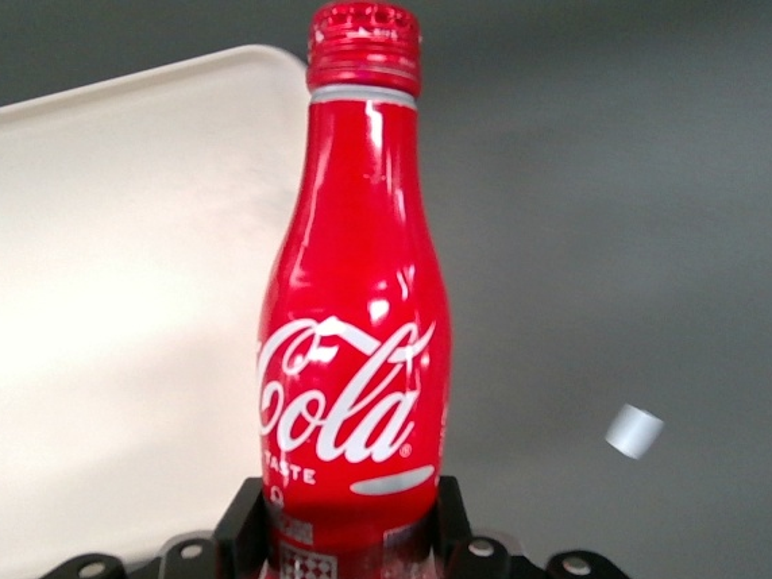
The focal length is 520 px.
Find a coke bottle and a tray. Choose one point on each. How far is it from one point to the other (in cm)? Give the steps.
Coke bottle: at (352, 350), depth: about 11.4 cm
Tray: at (88, 325), depth: about 30.5 cm
Difference in the image plane: about 16.5 cm
Depth difference = 30.5 - 11.4 = 19.1 cm
Distance = sqrt(difference in the image plane^2 + depth difference^2) = sqrt(16.5^2 + 19.1^2) = 25.2 cm
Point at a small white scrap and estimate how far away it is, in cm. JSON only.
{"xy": [633, 432], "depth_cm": 32.9}
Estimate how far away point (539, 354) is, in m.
0.318
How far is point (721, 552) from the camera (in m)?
0.350
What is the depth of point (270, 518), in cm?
13.3
